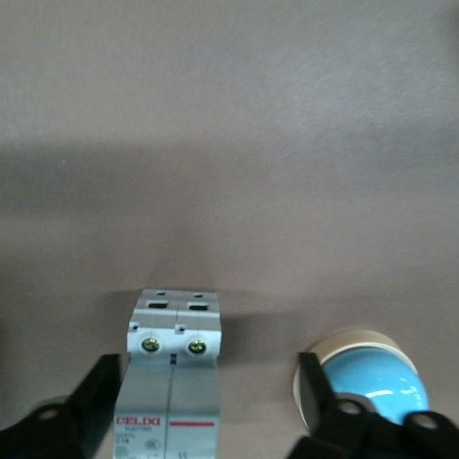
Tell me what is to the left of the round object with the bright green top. The round object's top is blue, not green, and to its left is a white circuit breaker.
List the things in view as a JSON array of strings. ["circuit breaker", "round object", "gripper fingers", "plain surface"]
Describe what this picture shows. A white DELIXI circuit breaker and a round object with a shiny blue top sit on a plain greyish-brown surface, with black gripper fingers at the bottom edge.
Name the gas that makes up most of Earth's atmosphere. Nitrogen
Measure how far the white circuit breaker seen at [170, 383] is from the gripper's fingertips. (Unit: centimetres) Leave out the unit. 3.3
